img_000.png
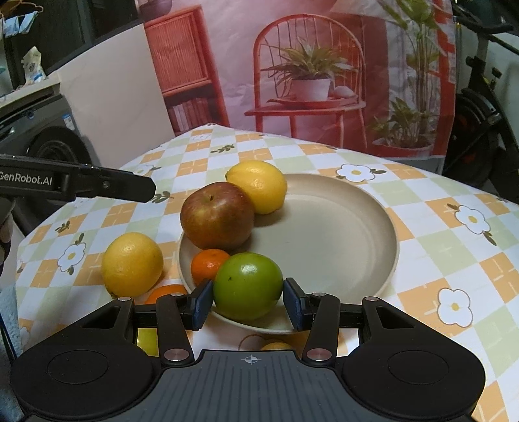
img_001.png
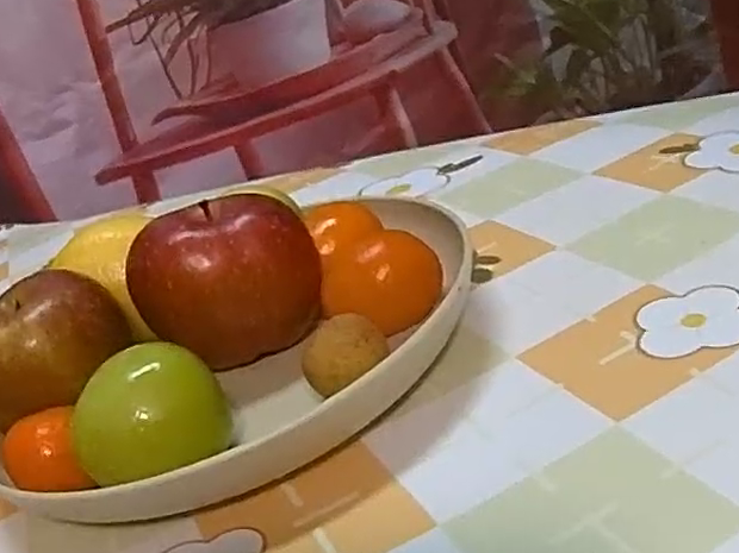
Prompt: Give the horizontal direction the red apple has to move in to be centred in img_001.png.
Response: right

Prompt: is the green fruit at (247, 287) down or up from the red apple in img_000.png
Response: down

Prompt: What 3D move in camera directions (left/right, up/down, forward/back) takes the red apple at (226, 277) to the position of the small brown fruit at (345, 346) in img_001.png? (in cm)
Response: right 3.7; down 2.4; back 2.8

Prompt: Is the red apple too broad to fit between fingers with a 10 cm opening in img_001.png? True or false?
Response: False

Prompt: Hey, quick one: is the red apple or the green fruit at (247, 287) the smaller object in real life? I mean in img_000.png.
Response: green fruit

